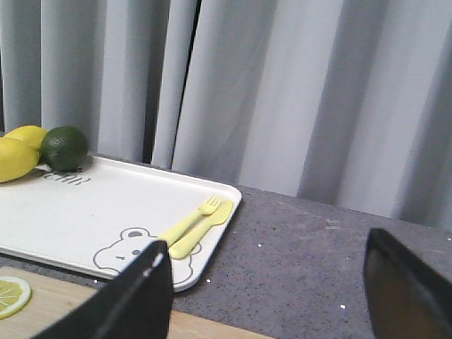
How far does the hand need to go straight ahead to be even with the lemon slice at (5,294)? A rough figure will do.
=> The lemon slice at (5,294) is 23 centimetres ahead.
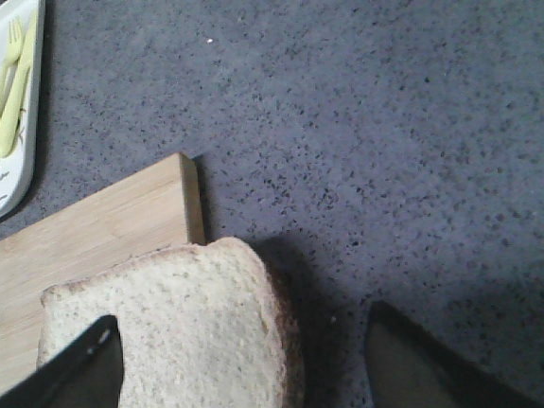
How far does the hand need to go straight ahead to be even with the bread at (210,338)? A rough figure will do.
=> The bread at (210,338) is 6 centimetres ahead.
